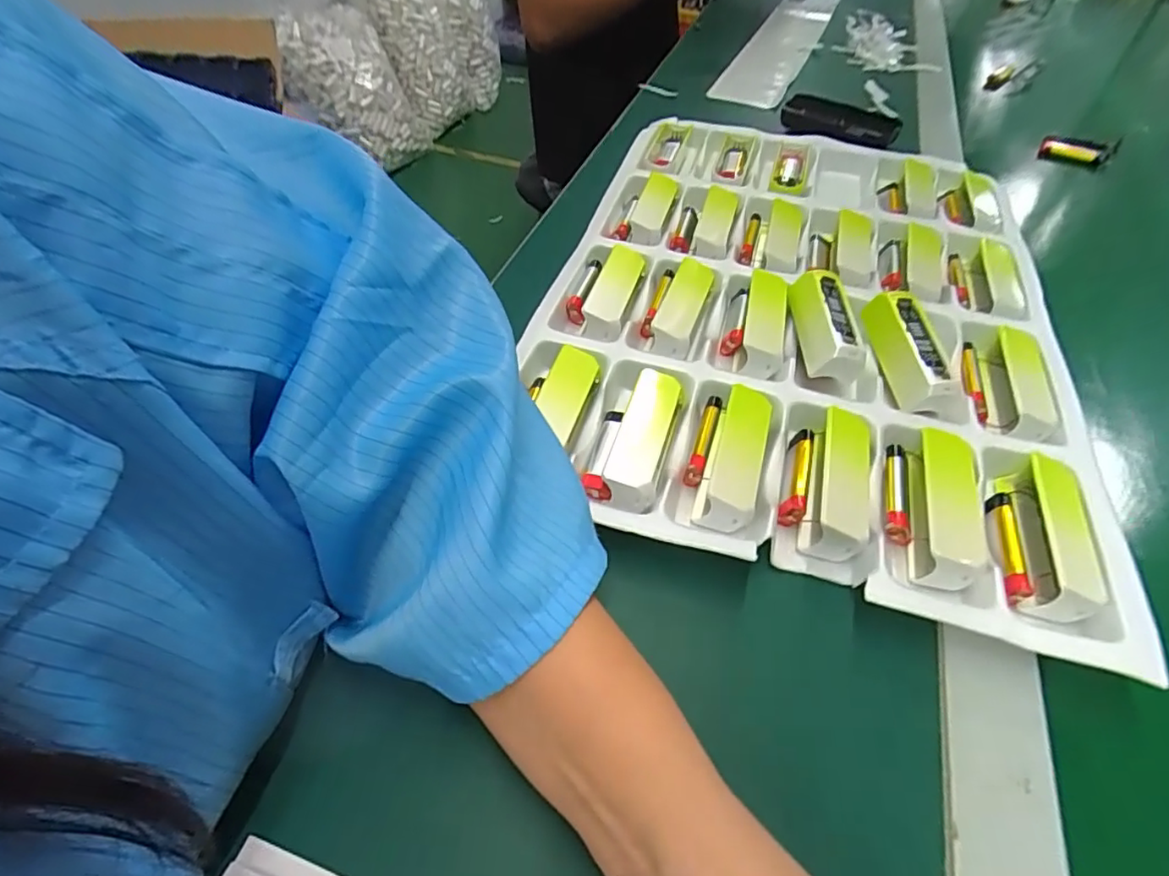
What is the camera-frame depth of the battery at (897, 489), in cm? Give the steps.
Opposite edges: (896, 445), (897, 545)
Physical size across the view ≈ 5.1 cm
Size in pixels = sqrt((897 - 896)^2 + (545 - 445)^2) = 100 px
Focal length ≈ 600 px
Depth = focal length * physical size / size in pixels = 600 * 5.1 / 100 = 30.6 cm
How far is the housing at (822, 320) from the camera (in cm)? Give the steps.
Opposite edges: (812, 270), (841, 382)
Physical size across the view ≈ 7.0 cm
Size in pixels = sqrt((841 - 812)^2 + (382 - 270)^2) = 116 px
Depth = focal length * physical size / size in pixels = 600 * 7.0 / 116 = 36.2 cm
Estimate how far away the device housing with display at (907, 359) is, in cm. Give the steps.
Opposite edges: (880, 292), (933, 411)
Physical size across the view ≈ 7.6 cm
Size in pixels = sqrt((933 - 880)^2 + (411 - 292)^2) = 130 px
Depth = focal length * physical size / size in pixels = 600 * 7.6 / 130 = 35.1 cm
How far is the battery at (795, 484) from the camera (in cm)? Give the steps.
Opposite edges: (803, 428), (789, 527)
Physical size across the view ≈ 5.1 cm
Size in pixels = sqrt((803 - 789)^2 + (527 - 428)^2) = 100 px
Depth = focal length * physical size / size in pixels = 600 * 5.1 / 100 = 30.6 cm
